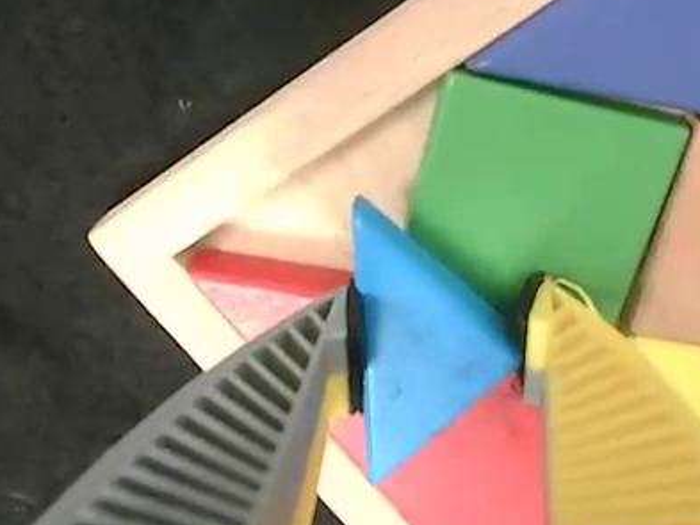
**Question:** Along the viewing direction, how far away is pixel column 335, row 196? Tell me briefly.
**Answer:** Around 12.3 cm.

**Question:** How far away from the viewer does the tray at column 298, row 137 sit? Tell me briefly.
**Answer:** About 11.8 cm.

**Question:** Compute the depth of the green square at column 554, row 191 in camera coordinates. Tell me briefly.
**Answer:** Estimated at 11.8 cm.

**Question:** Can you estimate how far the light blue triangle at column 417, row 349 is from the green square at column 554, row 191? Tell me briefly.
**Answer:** My estimate is 3.1 cm.

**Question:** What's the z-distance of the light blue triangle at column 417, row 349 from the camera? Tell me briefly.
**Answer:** The light blue triangle at column 417, row 349 sits about 12.0 cm away.

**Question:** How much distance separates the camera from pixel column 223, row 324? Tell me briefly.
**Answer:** Depth: 13.1 cm.

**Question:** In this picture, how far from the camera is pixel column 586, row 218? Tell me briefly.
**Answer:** Estimated at 11.9 cm.

